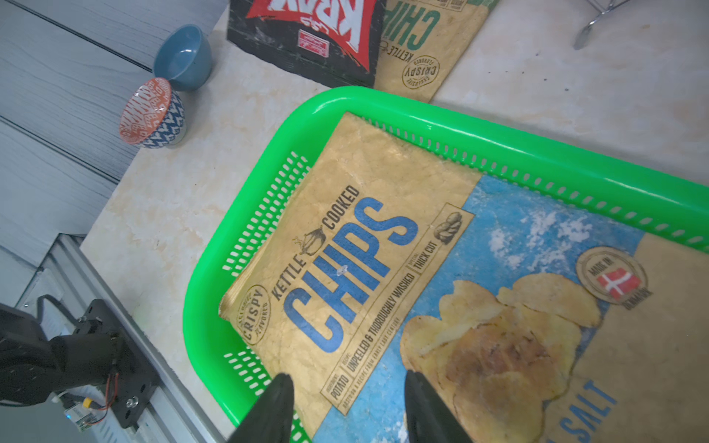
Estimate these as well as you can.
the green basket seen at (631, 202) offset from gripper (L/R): Right 6.2 in
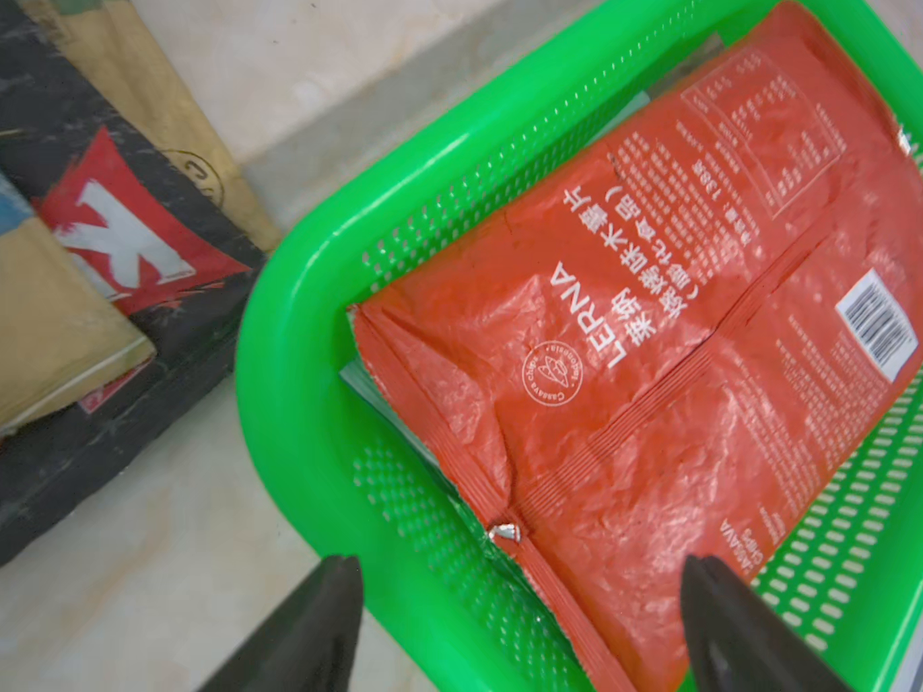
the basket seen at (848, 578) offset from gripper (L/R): Right 5.9 in
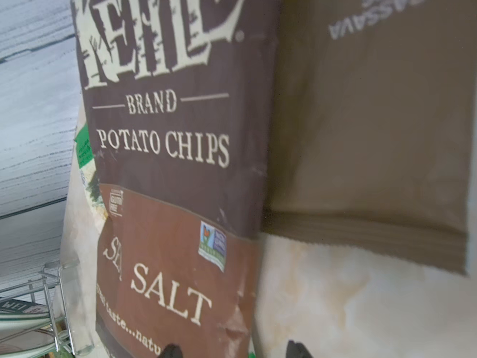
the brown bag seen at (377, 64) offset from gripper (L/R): Right 1.9 in
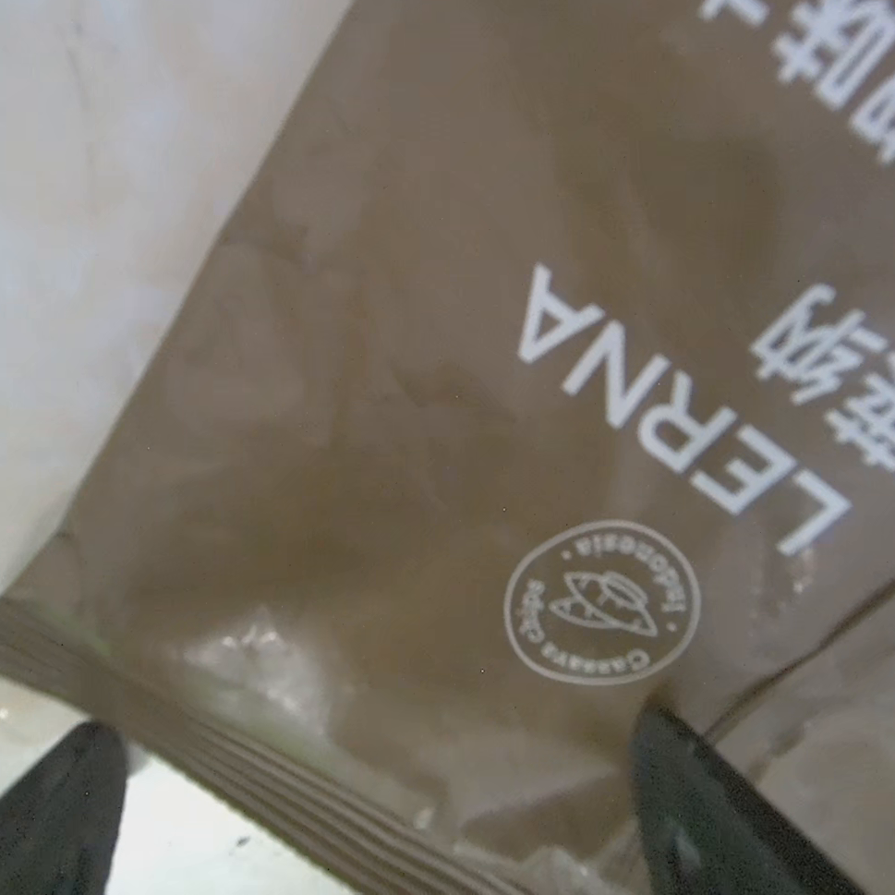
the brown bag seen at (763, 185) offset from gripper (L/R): Right 1.7 in
